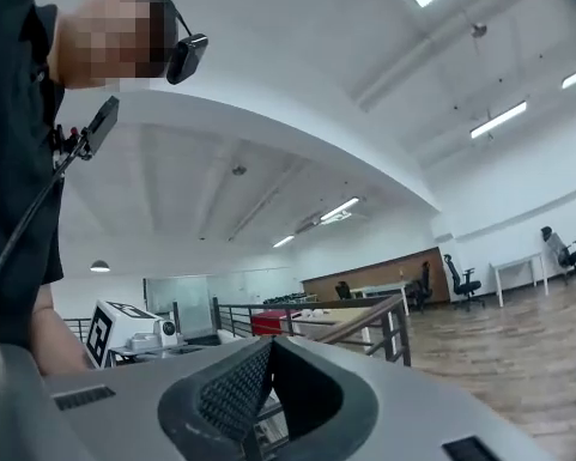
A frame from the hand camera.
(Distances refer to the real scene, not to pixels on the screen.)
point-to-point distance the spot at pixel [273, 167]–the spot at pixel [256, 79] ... 2.34 meters
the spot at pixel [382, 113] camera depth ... 2.48 meters
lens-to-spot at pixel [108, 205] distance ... 3.09 meters
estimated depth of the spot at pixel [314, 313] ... 2.50 meters
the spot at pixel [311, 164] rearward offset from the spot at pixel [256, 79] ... 2.30 meters
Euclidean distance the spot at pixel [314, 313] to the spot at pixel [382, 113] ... 3.27 meters
